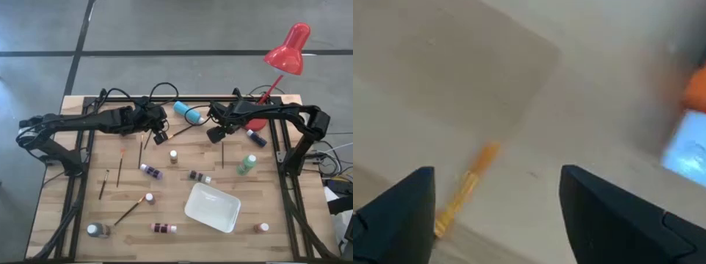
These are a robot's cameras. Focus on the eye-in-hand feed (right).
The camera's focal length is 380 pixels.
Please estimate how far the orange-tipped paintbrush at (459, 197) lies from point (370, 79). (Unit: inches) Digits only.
2.1
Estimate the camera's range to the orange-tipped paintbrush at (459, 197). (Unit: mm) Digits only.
141
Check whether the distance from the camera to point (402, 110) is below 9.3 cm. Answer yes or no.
no
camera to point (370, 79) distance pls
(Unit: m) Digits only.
0.126
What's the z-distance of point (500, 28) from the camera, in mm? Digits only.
131
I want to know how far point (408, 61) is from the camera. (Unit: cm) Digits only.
12.7
